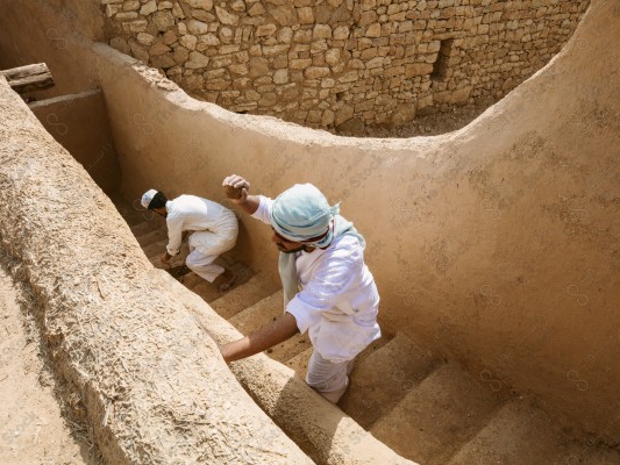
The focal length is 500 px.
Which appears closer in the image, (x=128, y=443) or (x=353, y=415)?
(x=128, y=443)

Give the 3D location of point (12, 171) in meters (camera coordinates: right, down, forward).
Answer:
(-1.45, -0.30, 2.43)

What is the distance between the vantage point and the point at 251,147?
4001 millimetres

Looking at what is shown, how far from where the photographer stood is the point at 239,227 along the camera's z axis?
453 cm

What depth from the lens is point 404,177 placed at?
10.4 ft

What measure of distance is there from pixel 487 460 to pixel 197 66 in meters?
4.79

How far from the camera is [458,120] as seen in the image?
777 cm

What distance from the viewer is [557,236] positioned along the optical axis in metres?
2.56

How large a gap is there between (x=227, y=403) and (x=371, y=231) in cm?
211

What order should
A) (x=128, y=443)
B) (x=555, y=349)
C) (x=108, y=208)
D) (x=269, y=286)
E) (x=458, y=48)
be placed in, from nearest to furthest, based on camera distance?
(x=128, y=443)
(x=108, y=208)
(x=555, y=349)
(x=269, y=286)
(x=458, y=48)

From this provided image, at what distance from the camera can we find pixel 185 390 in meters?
1.54

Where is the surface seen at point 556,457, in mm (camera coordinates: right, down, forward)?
(1349, 1231, 2748)

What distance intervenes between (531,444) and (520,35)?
6.39m

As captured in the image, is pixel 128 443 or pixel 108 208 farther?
pixel 108 208

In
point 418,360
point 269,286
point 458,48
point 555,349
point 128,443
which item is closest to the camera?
point 128,443

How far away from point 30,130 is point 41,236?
952 mm

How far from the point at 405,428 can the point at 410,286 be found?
898 mm

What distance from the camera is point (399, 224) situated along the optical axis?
3257 millimetres

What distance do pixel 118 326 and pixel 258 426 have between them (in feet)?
2.01

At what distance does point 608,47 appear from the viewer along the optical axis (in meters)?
2.22

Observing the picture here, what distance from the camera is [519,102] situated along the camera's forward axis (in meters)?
2.61

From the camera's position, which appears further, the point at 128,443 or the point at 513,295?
the point at 513,295

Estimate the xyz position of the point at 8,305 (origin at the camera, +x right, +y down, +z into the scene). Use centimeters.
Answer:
(-124, 30, 206)
